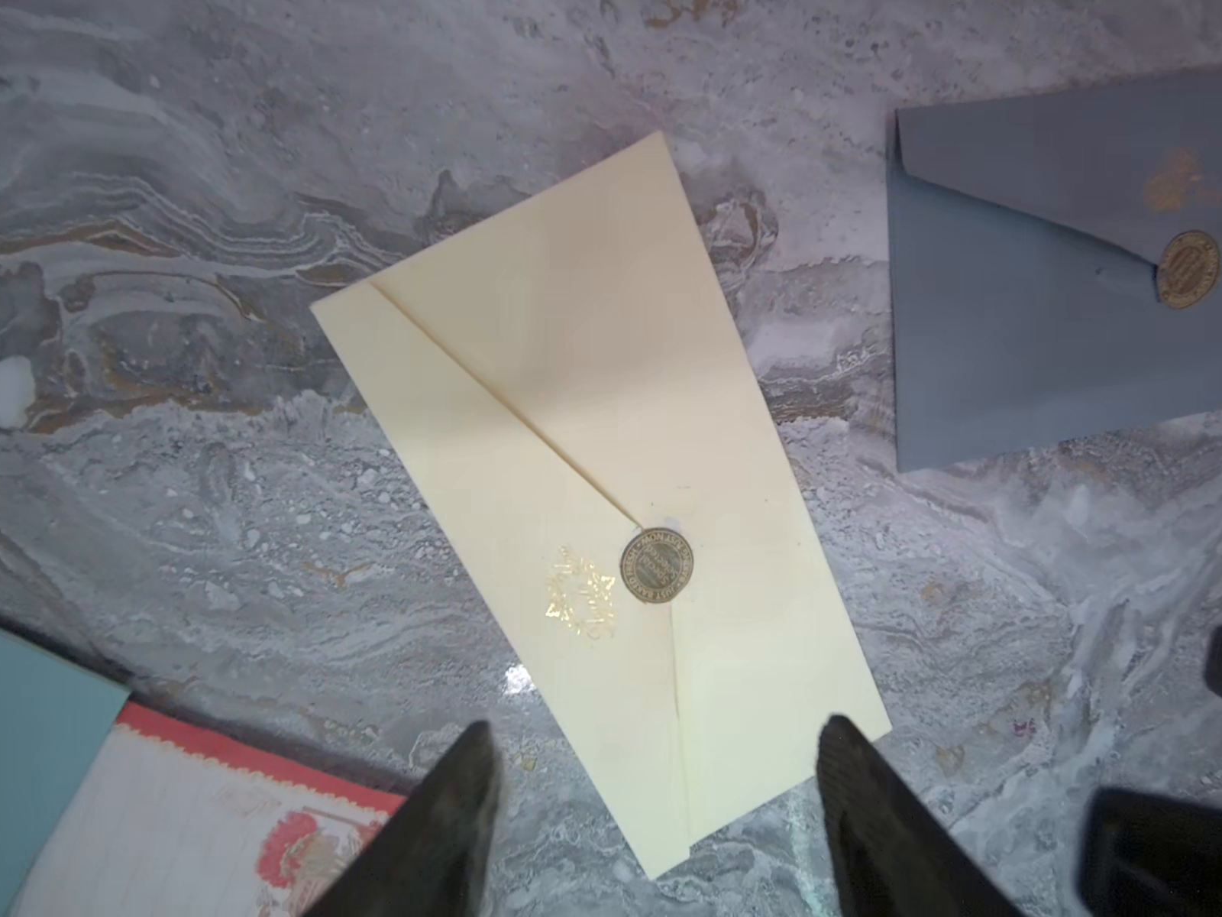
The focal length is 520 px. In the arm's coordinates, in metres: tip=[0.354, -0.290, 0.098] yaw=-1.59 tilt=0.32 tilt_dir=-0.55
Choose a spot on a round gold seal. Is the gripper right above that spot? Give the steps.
Round gold seal: at (659, 552)
Spot straight below the gripper: (620, 560)
Offset right in the picture ≈ 0.013 m
Offset up in the picture ≈ 0.001 m
Picture right, in the arm's axes = (cos(yaw), sin(yaw)) = (cos(-1.59), sin(-1.59)) = (-0.019, -1.000)
Picture up, in the arm's axes = (-sin(yaw), cos(yaw)) = (1.000, -0.019)
Move = offset right × picture right + offset up × picture up = 0.013 × (-0.019, -1.000) + 0.001 × (1.000, -0.019) = (0.001, -0.013) m
Target = tip + move = (0.354, -0.290) + (0.001, -0.013) = (0.355, -0.303) m
Distance to move = √(0.001² + (-0.013)²) = 0.013 m
Lined up (within 0.02 m)? 0.013 < 0.02, so yes
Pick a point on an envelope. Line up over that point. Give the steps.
Envelope: at (541, 351)
Spot straight below the gripper: (620, 560)
Offset right in the picture ≈ -0.023 m
Offset up in the picture ≈ 0.066 m
Picture right, in the arm's axes = (cos(yaw), sin(yaw)) = (cos(-1.59), sin(-1.59)) = (-0.019, -1.000)
Picture up, in the arm's axes = (-sin(yaw), cos(yaw)) = (1.000, -0.019)
Move = offset right × picture right + offset up × picture up = -0.023 × (-0.019, -1.000) + 0.066 × (1.000, -0.019) = (0.066, 0.022) m
Target = tip + move = (0.354, -0.290) + (0.066, 0.022) = (0.420, -0.268) m
Distance to move = √(0.066² + 0.022²) = 0.070 m
Lined up already (within 0.02 m)? 0.070 ≥ 0.02, so no
